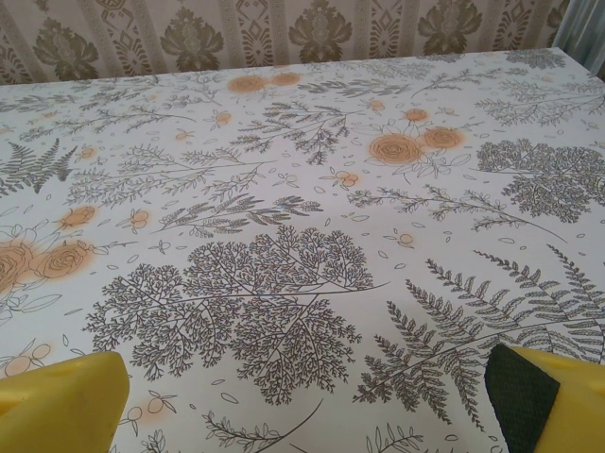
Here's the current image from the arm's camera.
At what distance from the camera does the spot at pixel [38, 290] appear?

Around 21.3 centimetres

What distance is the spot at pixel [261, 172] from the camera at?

Around 27.8 centimetres

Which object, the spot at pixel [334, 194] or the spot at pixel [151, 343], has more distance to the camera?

The spot at pixel [334, 194]

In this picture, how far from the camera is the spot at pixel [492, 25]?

Around 39.6 centimetres

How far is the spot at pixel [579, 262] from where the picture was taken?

Around 20.6 centimetres

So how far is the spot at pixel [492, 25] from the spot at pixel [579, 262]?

Around 30.8 centimetres

